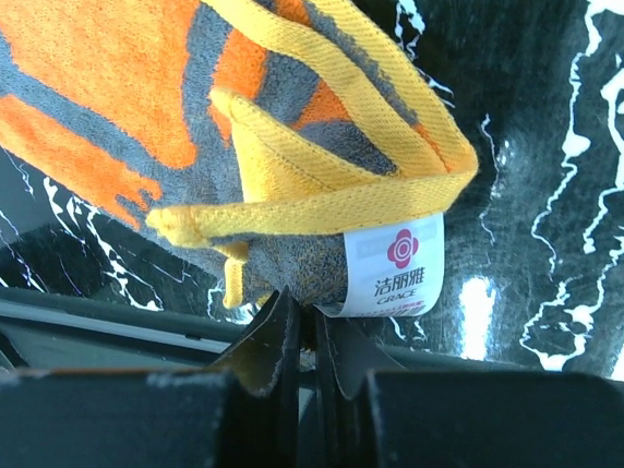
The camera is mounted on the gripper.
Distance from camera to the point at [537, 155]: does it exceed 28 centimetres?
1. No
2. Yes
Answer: 1.
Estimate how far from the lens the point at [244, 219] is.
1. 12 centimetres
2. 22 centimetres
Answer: 1.
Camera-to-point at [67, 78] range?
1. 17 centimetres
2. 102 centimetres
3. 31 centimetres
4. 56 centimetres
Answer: 1.
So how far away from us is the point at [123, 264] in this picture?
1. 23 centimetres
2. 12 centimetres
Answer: 1.
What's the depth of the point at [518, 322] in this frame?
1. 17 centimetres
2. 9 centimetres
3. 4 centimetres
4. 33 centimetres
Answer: 1.
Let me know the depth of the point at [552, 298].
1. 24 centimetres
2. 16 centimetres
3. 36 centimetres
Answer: 2.
